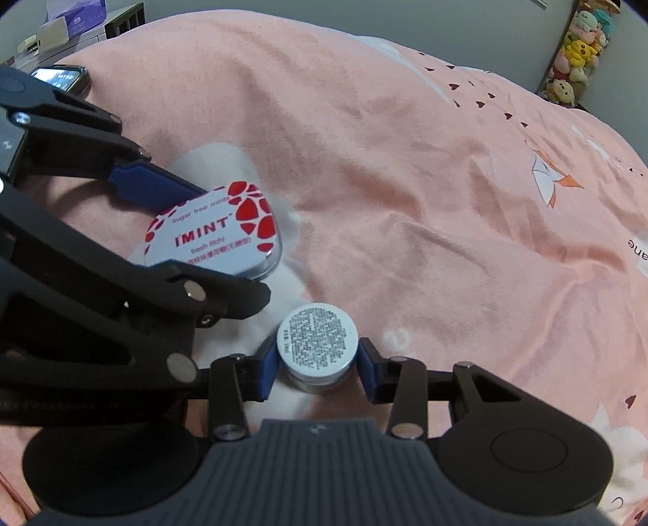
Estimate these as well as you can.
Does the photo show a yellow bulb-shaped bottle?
no
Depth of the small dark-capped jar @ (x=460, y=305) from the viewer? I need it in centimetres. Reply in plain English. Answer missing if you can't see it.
missing
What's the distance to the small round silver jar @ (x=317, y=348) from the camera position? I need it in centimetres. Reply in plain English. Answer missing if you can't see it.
Its depth is about 12.3 centimeters.
